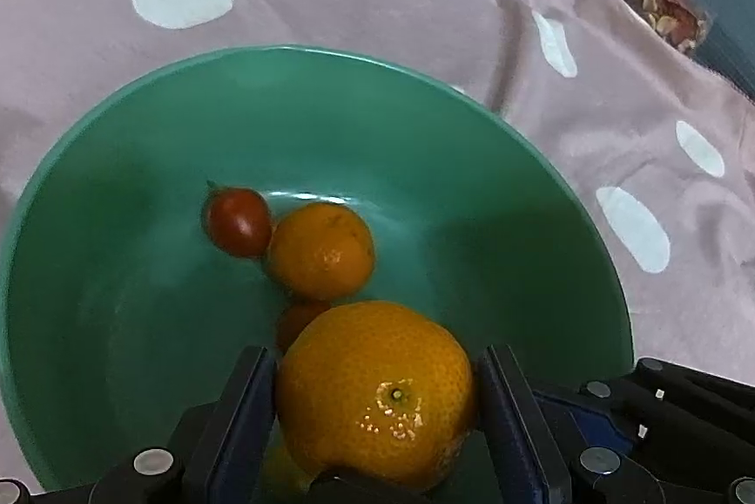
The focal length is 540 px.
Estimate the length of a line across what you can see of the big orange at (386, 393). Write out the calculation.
Actual size ≈ 4.3 cm
Opposite edges: (276, 381), (475, 404)
Size in the image = √((475 − 276)² + (404 − 381)²) = 200 px
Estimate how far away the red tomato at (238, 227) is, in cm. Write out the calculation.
Actual size ≈ 3.0 cm
Opposite edges: (238, 187), (238, 256)
Size in the image = 256 − 187 = 69 px
Distance = focal length × actual size / size in the image = 540 × 3.0 / 69 = 23.5 cm
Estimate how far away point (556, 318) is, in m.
0.205
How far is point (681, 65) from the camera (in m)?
0.480
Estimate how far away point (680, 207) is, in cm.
37.9
